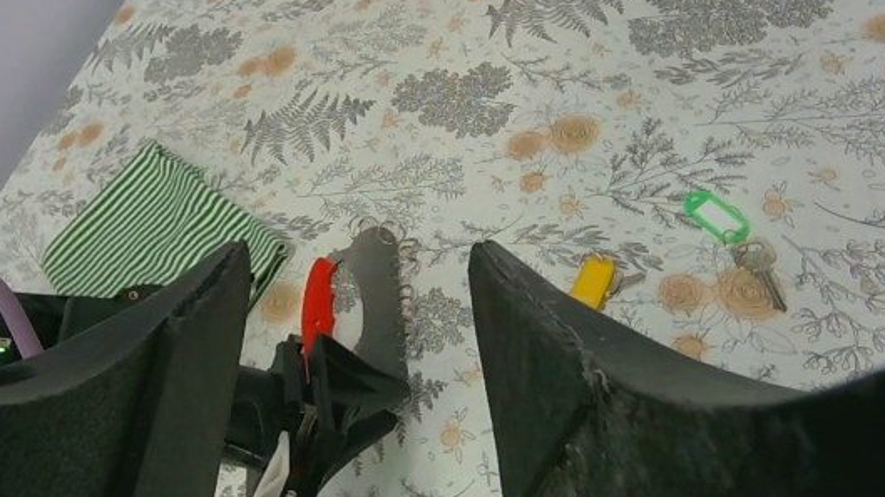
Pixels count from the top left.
How long is a straight line from the fingertips to the green tag in cm? Just the number. 40.0
